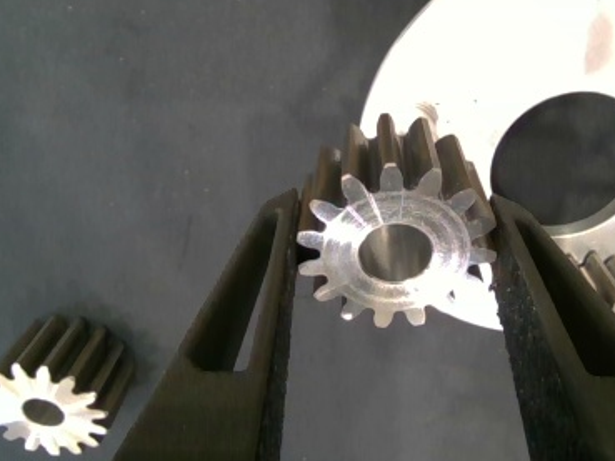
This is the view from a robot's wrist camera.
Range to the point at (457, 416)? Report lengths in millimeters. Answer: 243 millimeters, roughly.
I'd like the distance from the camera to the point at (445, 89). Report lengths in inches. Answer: I'd estimate 6.5 inches.
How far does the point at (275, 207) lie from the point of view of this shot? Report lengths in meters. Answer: Roughly 0.116 meters from the viewpoint.
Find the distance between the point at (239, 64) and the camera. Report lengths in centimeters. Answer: The camera is 17.0 centimeters from the point at (239, 64).
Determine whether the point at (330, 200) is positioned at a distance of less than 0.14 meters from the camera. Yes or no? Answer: yes
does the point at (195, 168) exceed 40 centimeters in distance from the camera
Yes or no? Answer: no
